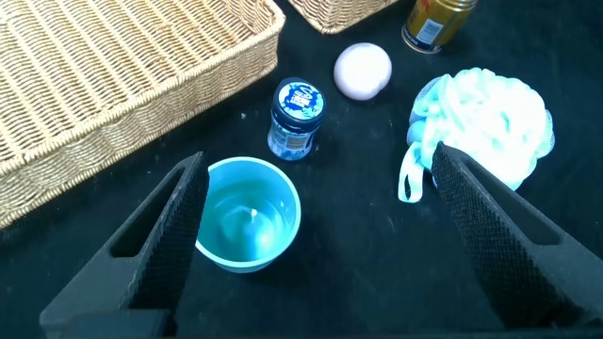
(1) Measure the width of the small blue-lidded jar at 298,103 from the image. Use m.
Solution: I'd say 0.05 m.
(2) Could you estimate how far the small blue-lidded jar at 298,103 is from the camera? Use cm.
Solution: Roughly 27 cm.
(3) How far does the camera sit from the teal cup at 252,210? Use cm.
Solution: Roughly 30 cm.
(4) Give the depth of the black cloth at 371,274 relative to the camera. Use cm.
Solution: 30 cm, roughly.
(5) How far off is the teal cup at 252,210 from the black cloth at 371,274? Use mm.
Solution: 132 mm or so.
